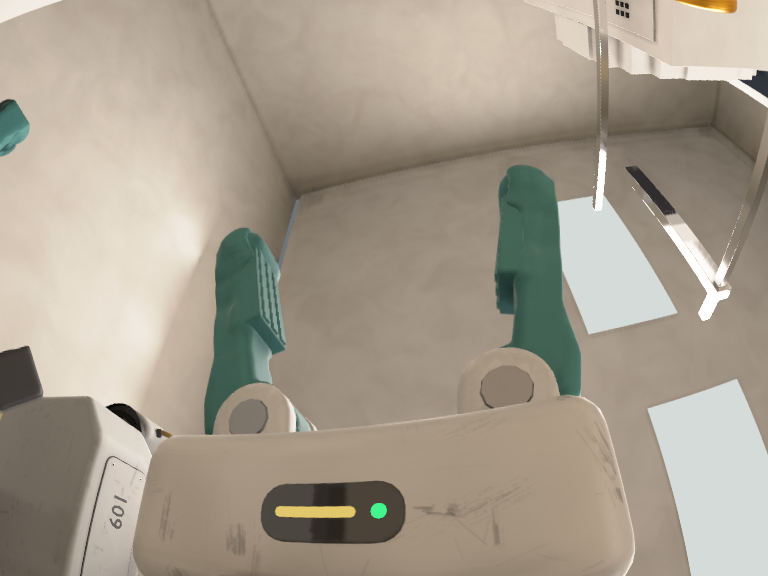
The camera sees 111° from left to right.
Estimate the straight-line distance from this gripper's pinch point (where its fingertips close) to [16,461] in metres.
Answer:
0.436

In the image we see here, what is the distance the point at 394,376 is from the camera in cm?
250.3

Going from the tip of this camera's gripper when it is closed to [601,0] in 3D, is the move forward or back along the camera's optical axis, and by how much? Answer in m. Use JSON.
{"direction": "forward", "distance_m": 0.673}

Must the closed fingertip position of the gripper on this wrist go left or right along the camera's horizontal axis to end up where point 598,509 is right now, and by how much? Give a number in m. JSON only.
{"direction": "right", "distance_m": 0.025}

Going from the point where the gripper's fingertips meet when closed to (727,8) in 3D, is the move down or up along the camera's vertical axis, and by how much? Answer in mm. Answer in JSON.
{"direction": "up", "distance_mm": 138}

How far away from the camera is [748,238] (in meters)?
2.336

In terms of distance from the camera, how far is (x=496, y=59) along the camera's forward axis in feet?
10.800

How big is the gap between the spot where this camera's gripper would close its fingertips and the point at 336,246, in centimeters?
351.6

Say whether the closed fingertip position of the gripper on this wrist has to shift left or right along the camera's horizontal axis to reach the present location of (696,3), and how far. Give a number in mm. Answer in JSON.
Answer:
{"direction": "right", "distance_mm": 179}

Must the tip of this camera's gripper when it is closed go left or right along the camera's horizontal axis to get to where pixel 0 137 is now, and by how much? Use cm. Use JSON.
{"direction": "left", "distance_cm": 17.3}

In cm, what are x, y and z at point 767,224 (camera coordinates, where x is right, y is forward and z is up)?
(346.7, 234.7, 57.4)

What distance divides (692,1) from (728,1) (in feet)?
0.078

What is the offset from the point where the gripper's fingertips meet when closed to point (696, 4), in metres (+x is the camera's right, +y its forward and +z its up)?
(0.179, 0.011, 0.141)

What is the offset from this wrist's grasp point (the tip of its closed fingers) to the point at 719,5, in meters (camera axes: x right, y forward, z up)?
(0.190, 0.002, 0.138)

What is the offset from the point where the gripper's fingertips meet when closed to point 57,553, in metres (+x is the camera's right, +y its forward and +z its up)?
(-0.246, 0.056, -0.222)

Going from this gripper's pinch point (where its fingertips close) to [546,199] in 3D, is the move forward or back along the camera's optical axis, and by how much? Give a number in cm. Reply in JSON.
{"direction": "back", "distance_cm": 2.7}

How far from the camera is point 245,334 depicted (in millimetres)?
94

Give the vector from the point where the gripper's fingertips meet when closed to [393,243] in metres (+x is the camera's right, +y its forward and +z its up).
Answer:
(0.083, 3.286, 0.364)
